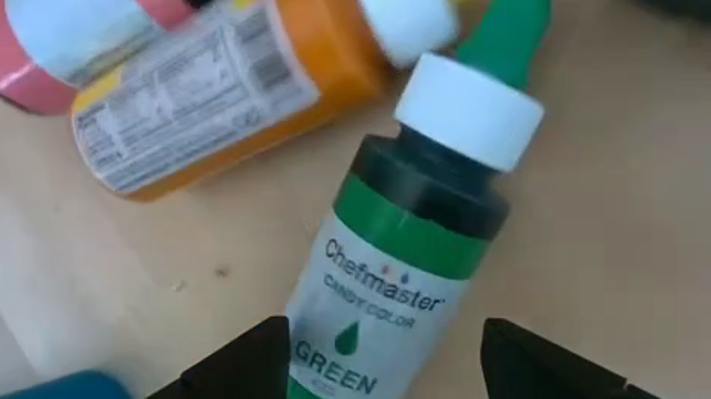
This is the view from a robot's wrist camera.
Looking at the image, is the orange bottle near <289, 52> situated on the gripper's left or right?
Left.

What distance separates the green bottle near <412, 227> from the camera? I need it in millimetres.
~90 millimeters.

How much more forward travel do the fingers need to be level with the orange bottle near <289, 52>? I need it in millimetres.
~12 millimeters.

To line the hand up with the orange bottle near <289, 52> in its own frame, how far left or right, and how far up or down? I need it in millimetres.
Left 20 millimeters, up 60 millimeters.

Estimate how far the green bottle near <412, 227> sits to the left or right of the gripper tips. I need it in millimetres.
Right 3 millimeters.

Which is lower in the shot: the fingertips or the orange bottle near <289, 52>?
The fingertips.

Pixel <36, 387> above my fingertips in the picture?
No.

